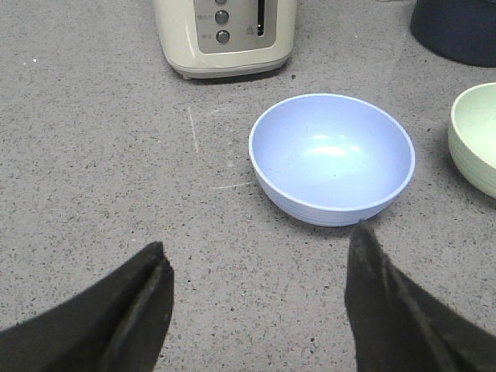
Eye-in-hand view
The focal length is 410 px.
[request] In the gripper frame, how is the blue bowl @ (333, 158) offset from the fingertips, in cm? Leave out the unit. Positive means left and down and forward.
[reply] -6.5, 4.2, 27.3
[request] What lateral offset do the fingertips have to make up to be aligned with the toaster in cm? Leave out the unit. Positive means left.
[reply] 5.3
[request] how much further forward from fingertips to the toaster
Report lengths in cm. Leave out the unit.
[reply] 35.0
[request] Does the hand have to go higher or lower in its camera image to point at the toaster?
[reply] up
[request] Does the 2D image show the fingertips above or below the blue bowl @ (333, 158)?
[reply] below
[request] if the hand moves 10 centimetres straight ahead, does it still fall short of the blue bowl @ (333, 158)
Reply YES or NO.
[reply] YES
